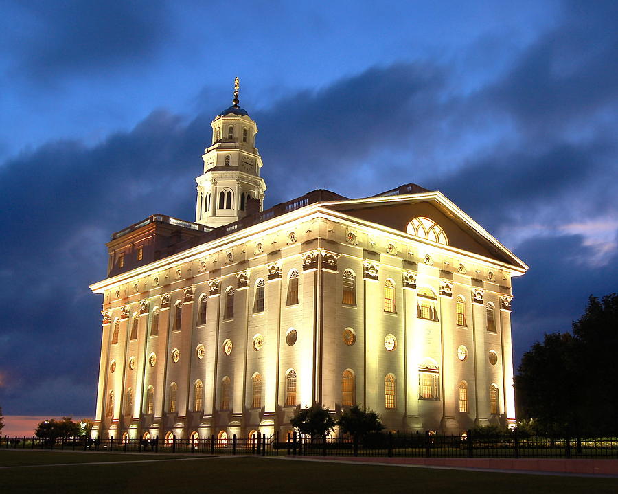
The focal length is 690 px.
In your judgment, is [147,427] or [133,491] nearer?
[133,491]

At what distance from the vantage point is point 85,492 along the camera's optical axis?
14711mm

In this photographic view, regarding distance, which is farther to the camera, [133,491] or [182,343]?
[182,343]

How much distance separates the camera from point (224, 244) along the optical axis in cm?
5350

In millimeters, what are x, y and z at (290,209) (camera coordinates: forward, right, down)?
(48812, -1284, -2665)

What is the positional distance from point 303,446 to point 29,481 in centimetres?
1770

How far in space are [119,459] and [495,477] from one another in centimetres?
1859

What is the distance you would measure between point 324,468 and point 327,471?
1.41 meters

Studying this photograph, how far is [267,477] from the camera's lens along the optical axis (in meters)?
18.8

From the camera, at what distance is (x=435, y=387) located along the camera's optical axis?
5022 cm

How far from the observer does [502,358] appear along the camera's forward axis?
5644cm

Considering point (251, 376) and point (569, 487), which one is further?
point (251, 376)

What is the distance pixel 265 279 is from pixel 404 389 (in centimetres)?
1234

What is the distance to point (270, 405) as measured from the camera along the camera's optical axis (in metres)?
45.6

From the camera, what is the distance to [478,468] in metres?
23.4

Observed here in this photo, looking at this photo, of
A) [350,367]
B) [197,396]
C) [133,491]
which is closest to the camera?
[133,491]

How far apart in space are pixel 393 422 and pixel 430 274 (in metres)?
11.7

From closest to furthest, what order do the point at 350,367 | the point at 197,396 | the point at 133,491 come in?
the point at 133,491
the point at 350,367
the point at 197,396

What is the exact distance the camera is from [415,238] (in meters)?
50.4

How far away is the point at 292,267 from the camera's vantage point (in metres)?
47.1

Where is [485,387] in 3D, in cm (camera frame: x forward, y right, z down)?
(5378, 1375, 1089)

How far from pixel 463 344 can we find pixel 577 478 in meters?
35.3

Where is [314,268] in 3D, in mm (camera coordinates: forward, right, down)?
(44719, 377, 1376)
